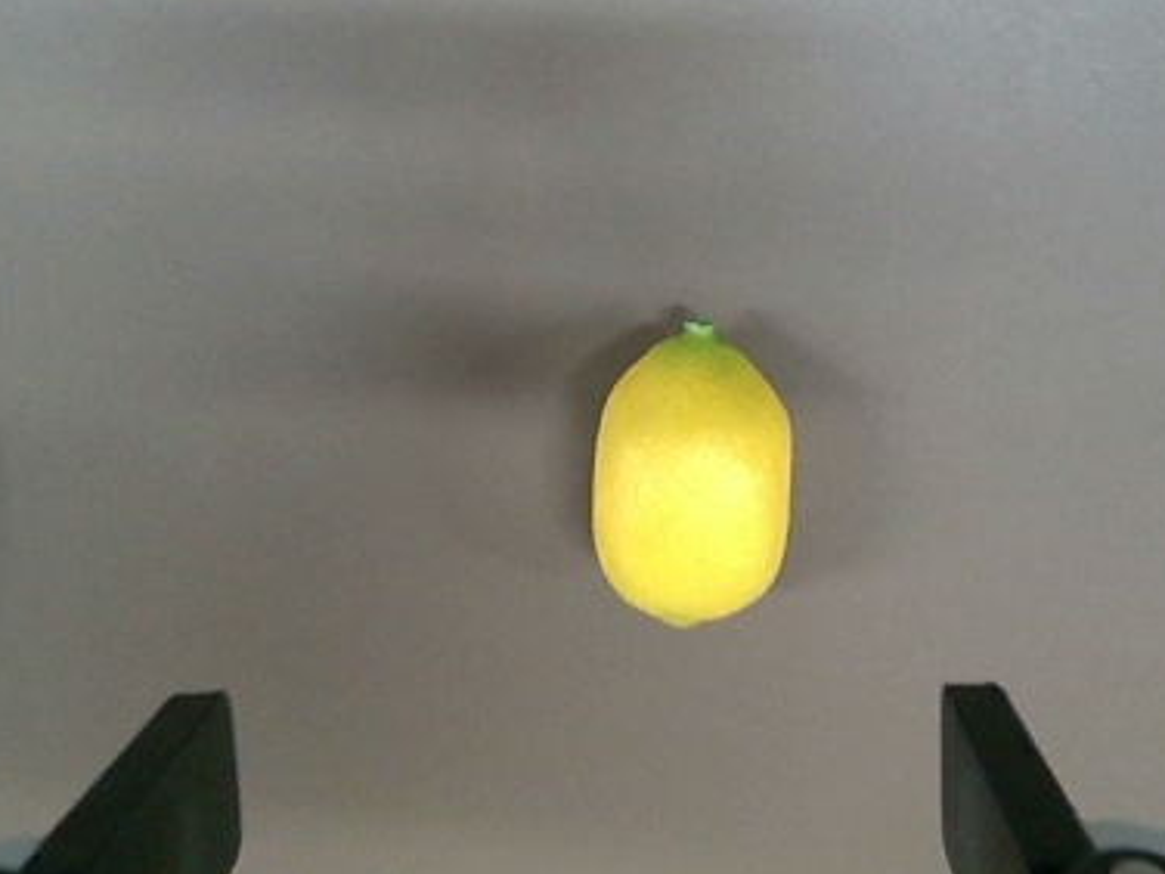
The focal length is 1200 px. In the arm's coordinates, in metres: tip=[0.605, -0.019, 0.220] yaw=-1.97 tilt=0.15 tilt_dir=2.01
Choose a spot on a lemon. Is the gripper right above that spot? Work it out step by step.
Lemon: at (695, 447)
Spot straight below the gripper: (699, 295)
Error right in the image ≈ 0.003 m
Error up in the image ≈ -0.029 m
Image right, in the arm's axes = (cos(yaw), sin(yaw)) = (cos(-1.97), sin(-1.97)) = (-0.389, -0.921)
Image up, in the arm's axes = (-sin(yaw), cos(yaw)) = (0.921, -0.389)
Move = error right × image right + error up × image up = 0.003 × (-0.389, -0.921) + (-0.029) × (0.921, -0.389) = (-0.028, 0.009) m
Goal = tip + move = (0.605, -0.019) + (-0.028, 0.009) = (0.577, -0.010) m
Distance to move = √((-0.028)² + 0.009²) = 0.029 m
Lined up (within 0.02 m)? 0.029 ≥ 0.02, so no
